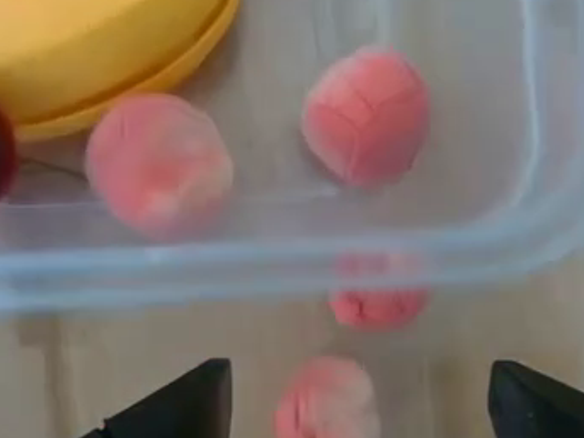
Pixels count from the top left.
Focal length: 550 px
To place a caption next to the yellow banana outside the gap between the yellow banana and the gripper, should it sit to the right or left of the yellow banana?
Left.
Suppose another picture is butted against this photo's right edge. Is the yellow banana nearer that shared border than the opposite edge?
No.
